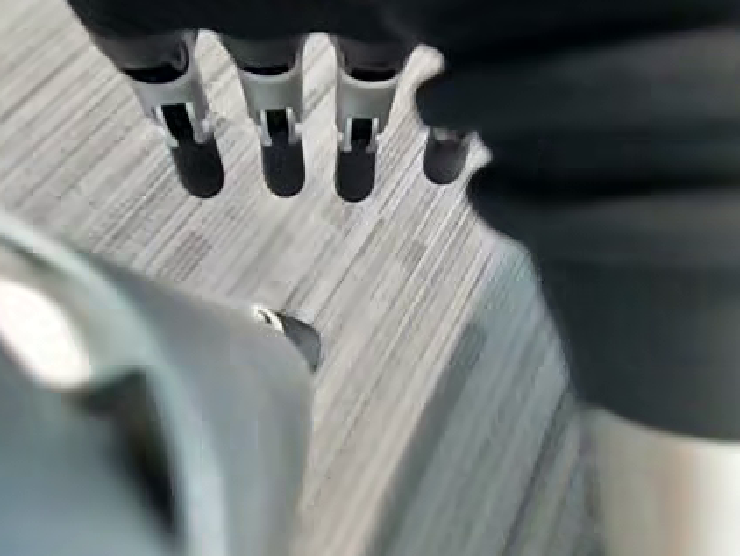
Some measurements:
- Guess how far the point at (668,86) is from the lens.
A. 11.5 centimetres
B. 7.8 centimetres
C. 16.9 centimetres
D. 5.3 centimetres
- D.
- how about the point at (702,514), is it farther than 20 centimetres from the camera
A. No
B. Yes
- A.
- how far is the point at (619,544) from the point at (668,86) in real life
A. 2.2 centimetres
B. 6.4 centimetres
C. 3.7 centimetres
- B.
